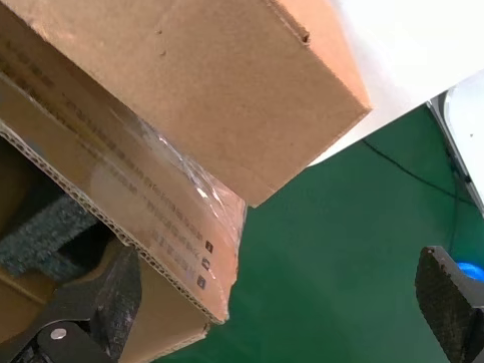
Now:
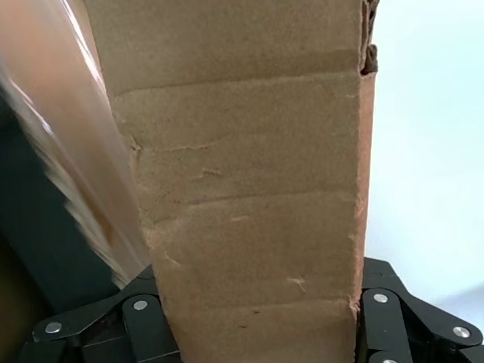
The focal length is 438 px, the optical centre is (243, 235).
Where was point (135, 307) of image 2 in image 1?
on the gripper
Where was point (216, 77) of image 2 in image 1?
out of view
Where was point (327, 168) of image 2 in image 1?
moved
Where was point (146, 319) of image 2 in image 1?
on the gripper
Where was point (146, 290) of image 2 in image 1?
on the gripper
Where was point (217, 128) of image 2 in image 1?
out of view
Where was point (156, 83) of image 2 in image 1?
out of view
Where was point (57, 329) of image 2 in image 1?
on the gripper
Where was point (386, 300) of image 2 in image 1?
on the gripper
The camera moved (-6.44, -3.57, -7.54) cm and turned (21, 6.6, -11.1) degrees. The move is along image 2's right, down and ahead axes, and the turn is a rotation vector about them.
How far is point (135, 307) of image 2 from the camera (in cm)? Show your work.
Match in image 1: it moves with the camera, so can't triangulate
Depth by eye ≈ 12.3 cm
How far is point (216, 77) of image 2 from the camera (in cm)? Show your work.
Match in image 1: out of view, so can't triangulate
Depth by eye ≈ 9.2 cm
